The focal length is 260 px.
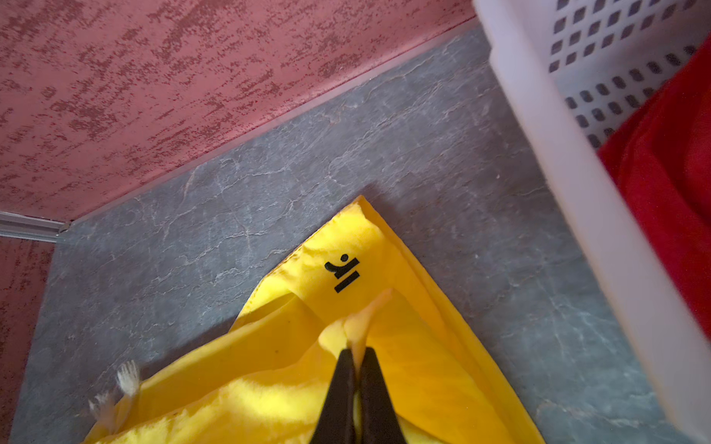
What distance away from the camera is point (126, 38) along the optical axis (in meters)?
0.235

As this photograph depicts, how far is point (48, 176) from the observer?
414mm

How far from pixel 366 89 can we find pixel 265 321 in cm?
25.0

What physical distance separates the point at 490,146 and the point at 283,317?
9.16 inches

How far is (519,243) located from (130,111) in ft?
1.451

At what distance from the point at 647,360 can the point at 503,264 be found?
4.50 inches

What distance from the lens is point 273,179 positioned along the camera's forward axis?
30.9 centimetres

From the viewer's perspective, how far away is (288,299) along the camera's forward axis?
0.833 ft

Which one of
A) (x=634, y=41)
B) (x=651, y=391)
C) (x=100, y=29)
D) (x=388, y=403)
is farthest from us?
(x=100, y=29)

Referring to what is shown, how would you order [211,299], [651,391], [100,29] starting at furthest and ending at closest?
[211,299]
[100,29]
[651,391]

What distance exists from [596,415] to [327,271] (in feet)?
0.653

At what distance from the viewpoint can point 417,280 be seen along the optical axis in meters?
0.205

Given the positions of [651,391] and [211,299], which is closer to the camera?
[651,391]

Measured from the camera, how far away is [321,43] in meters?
0.268

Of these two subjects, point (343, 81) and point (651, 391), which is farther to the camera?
point (343, 81)

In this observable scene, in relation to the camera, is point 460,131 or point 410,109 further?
point 410,109

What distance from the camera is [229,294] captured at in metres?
0.299

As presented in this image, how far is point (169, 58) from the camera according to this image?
259 millimetres

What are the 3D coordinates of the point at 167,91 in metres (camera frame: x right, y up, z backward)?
(-0.218, 0.142, -0.295)

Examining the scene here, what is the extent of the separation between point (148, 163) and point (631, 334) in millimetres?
560

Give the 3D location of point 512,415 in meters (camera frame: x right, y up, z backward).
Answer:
(0.099, -0.114, -0.165)

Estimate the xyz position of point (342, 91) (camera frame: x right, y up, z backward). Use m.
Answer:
(-0.015, 0.141, -0.294)

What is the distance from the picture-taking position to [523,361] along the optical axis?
0.175 m
